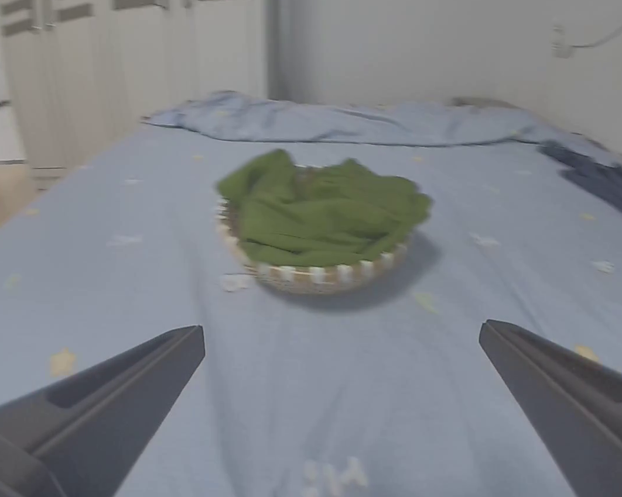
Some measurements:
Depth estimate for the point at (279, 335), please. -> about 13.6 inches
Q: distance between the point at (279, 335) and the point at (411, 282)? -> about 7.5 inches
How far is the point at (108, 200) from where the picture was taken? -> about 23.2 inches
Calculate the distance from the point at (467, 118) to the point at (212, 228). -> about 37.8 inches
which of the point at (411, 282) and the point at (467, 118) does the camera see from farther away -> the point at (467, 118)
Which one is less deep in the scene, the point at (441, 171) or the point at (488, 439)? -> the point at (488, 439)
What distance is the point at (212, 228) from the camera at? -> about 20.1 inches
